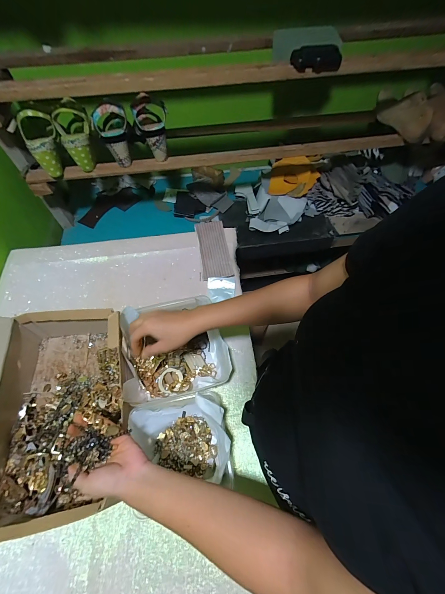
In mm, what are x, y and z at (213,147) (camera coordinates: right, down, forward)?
(-33, -553, 951)

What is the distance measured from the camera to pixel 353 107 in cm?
91.4

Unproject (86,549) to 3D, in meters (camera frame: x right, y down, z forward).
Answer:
(-0.220, 0.409, 0.416)

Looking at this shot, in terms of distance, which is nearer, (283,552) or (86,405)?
(283,552)

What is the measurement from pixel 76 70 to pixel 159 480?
3.091 feet

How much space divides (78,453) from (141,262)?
0.457 metres

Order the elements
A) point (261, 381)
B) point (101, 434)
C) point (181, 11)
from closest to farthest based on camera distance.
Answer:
1. point (101, 434)
2. point (261, 381)
3. point (181, 11)

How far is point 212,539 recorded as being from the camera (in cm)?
28.1

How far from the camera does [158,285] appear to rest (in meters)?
0.668

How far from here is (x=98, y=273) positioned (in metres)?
0.679

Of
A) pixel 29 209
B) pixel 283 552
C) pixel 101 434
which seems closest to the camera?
pixel 283 552

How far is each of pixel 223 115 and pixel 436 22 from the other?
25.39 inches

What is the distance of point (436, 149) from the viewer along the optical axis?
107.5cm

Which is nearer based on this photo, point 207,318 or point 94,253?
point 207,318

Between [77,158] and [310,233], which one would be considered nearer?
[77,158]

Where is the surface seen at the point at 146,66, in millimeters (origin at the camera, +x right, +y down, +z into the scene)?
(-203, -613, 683)

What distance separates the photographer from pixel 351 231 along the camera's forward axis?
0.925m

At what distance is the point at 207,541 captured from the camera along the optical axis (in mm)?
282

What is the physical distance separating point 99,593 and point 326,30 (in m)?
1.352

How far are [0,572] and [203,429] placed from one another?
14.39 inches

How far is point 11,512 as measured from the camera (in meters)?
0.429

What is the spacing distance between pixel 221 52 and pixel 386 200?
0.754 metres

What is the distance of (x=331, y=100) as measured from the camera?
89.6 cm
